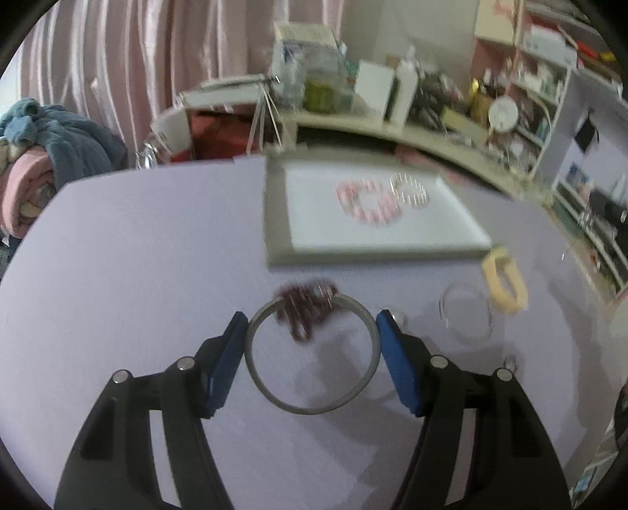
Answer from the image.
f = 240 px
does point (462, 362) sit further than 40 centimetres away from the lens
1: No 2: Yes
Answer: 1
Along the viewing direction, how far away is point (239, 186)?
1: 50 centimetres 2: 11 centimetres 3: 30 centimetres 4: 18 centimetres
Answer: 3
Need the camera-distance difference: point (248, 177) minus point (425, 303).
1: 6 centimetres 2: 2 centimetres 3: 4 centimetres 4: 11 centimetres
Answer: 4
How far is point (245, 86) from where the picture was taken?
1: 223 centimetres 2: 45 centimetres 3: 131 centimetres 4: 77 centimetres
Answer: 2
What's the spatial distance between point (425, 303) and point (435, 371)?
1: 62 centimetres 2: 31 centimetres 3: 15 centimetres 4: 124 centimetres
Answer: 3
From where this photo was taken, how far away is point (435, 371)?
1: 5 centimetres 2: 7 centimetres
Answer: 2
Please tell me the depth of point (227, 133) as seen from the camera.
1: 225 centimetres 2: 115 centimetres 3: 59 centimetres 4: 440 centimetres
Answer: 3
Estimate the true distance between point (239, 186) and point (462, 362).
1: 32 centimetres 2: 54 centimetres
Answer: 1
